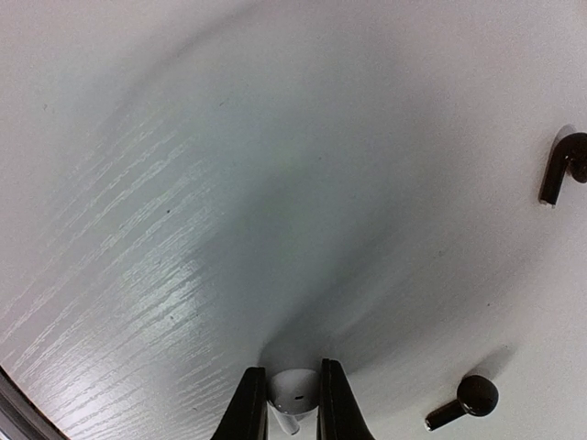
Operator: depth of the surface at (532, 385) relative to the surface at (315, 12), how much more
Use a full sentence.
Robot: Taking the surface at (315, 12) as the reference, the surface at (532, 385) is farther away by 3.0 cm.
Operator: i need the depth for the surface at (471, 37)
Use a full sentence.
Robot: The image puts the surface at (471, 37) at a depth of 7.5 cm.
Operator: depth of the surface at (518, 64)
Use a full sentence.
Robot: The distance between the camera and the surface at (518, 64) comes out to 7.6 cm.
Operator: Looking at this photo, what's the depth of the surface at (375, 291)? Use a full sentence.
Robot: The camera sees the surface at (375, 291) at a depth of 9.0 cm.
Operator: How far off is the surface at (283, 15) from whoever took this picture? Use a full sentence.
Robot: Along the camera's viewing axis, the surface at (283, 15) is 7.4 cm out.
